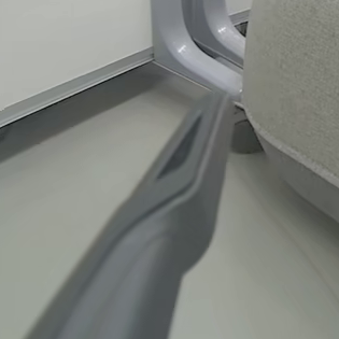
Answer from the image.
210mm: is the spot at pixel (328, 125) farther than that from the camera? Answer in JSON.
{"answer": true}
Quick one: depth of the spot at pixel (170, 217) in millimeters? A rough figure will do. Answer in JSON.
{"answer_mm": 81}
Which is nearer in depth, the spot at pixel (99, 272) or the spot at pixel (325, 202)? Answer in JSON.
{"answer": "spot at pixel (99, 272)"}
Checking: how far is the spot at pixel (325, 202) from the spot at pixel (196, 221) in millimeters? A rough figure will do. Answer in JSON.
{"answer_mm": 431}
